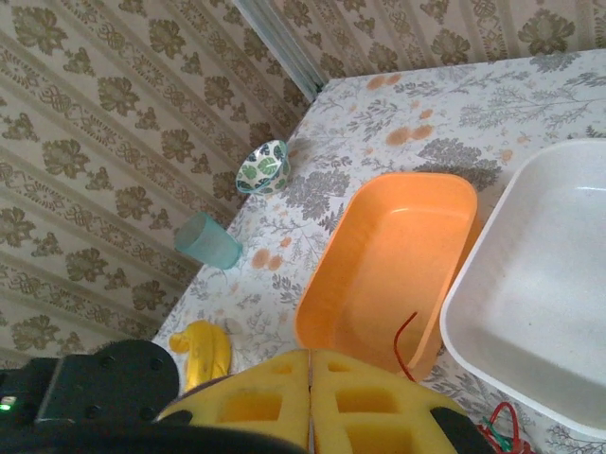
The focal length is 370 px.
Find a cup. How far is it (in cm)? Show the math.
Position in the image: (201, 238)
Opposite edges: (182, 227), (239, 255)
Size in the image = √((239 - 182)² + (255 - 227)²) = 64 px
Physical size ≈ 11.2 cm
Depth = focal length × physical size / size in the image = 370 × 11.2 / 64 = 64.8 cm
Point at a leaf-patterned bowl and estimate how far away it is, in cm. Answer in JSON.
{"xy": [253, 175], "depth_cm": 73.8}
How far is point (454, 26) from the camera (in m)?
0.567
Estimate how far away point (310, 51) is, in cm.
81.3
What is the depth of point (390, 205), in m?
0.508
